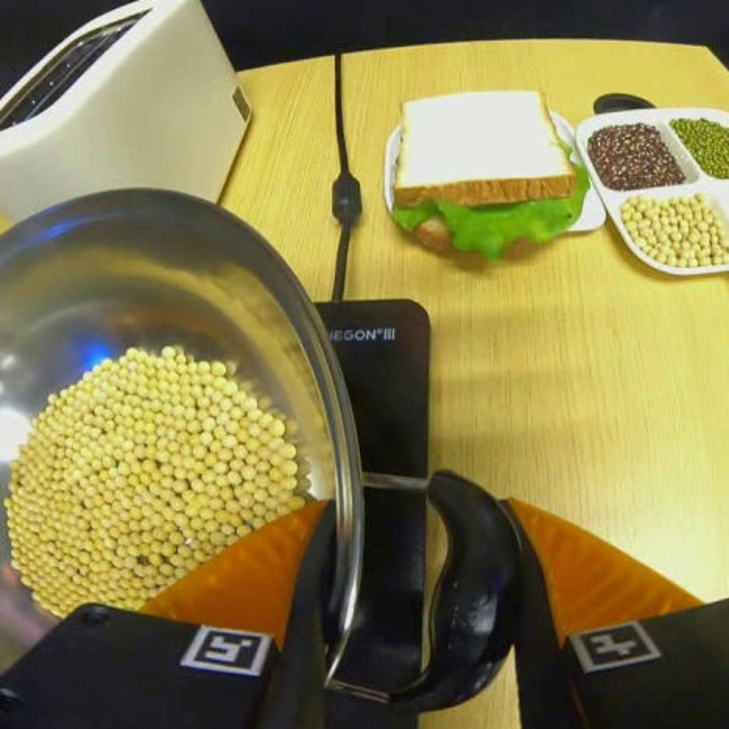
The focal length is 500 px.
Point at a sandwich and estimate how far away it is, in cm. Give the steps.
Position in the image: (491, 183)
Endpoints: (394, 175), (586, 175)
Apparent span = 586 − 394 = 192 px
Real span ≈ 11.0 cm
Distance = focal length × real span / apparent span = 500 × 11.0 / 192 = 28.6 cm
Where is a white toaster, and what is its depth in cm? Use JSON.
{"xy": [123, 117], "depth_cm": 24.3}
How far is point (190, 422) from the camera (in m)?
0.196
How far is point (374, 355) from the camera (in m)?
0.222
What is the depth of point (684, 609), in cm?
6.1
